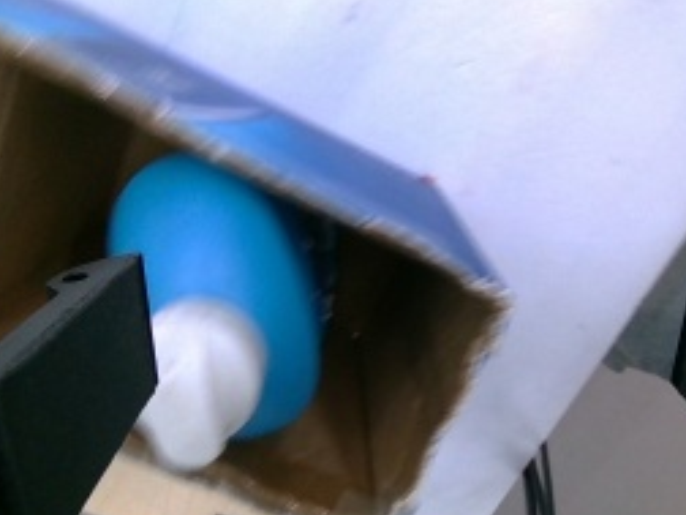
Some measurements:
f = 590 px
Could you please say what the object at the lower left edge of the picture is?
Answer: It appears to be a black finger of the gripper.
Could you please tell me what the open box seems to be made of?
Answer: The box seems to be made of cardboard.
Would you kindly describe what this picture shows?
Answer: A blue bottle with a white top sits inside an open cardboard box on a white surface, with a black gripper part reaching in from the left.
does the white cap at (205, 380) sit further than 0.3 metres away from the lens
True or false?
Answer: false
Estimate the distance between the camera and the point at (360, 333). A rough figure will do.
Answer: roughly 0.34 metres
